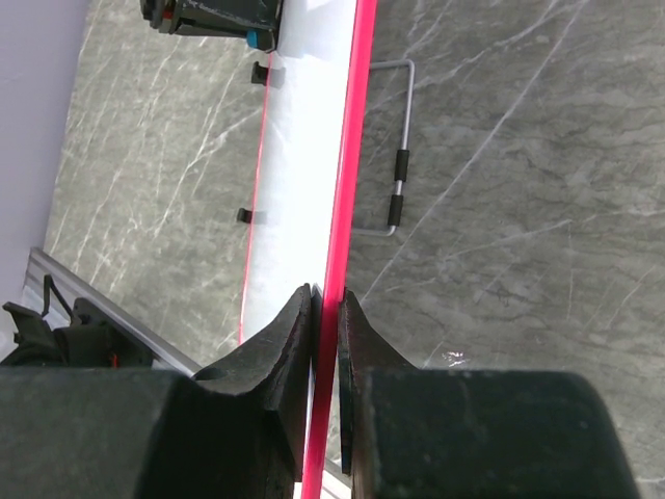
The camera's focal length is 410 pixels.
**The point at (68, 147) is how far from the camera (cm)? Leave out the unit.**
67.6

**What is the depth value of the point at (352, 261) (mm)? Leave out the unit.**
373

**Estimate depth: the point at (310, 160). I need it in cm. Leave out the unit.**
18.4

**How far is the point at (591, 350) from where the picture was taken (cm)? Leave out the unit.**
27.2

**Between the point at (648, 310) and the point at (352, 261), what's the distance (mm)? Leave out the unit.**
220

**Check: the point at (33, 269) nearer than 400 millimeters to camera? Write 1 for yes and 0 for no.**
0

